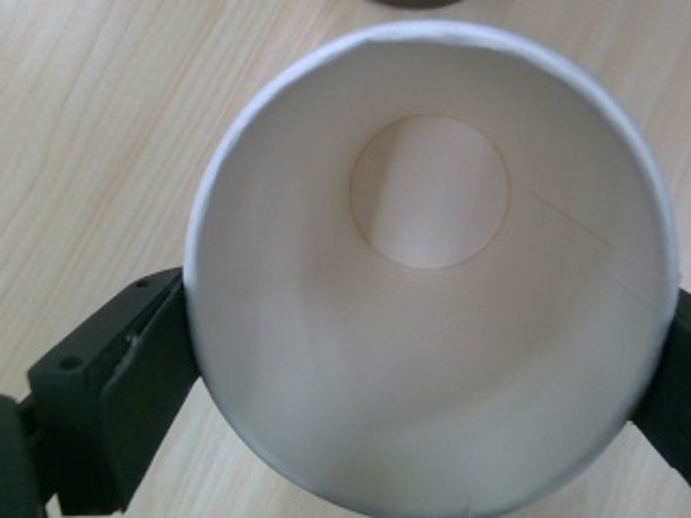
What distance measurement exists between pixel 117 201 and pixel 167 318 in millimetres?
174

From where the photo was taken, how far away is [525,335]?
0.101 metres

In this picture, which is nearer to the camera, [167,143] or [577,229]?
[577,229]

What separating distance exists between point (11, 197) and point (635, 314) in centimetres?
26.2

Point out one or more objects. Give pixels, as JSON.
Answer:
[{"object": "cup", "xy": [430, 268]}]

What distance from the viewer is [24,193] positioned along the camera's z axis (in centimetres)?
22.8

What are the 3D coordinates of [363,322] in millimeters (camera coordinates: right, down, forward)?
(5, 16, 116)

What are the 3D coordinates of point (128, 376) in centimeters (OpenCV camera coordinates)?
(-3.1, 1.7, 6.6)

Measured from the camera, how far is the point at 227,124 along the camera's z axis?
22.7 centimetres

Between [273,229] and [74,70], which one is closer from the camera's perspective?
[273,229]

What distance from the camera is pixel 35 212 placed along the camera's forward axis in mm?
227

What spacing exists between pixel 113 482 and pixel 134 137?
20.1 cm

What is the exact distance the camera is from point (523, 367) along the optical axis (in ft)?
0.319

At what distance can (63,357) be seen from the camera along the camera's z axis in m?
0.061

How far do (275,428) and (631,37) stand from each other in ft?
0.802

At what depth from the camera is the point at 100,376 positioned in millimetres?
61

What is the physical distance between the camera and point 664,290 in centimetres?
7.3

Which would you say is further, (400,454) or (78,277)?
(78,277)
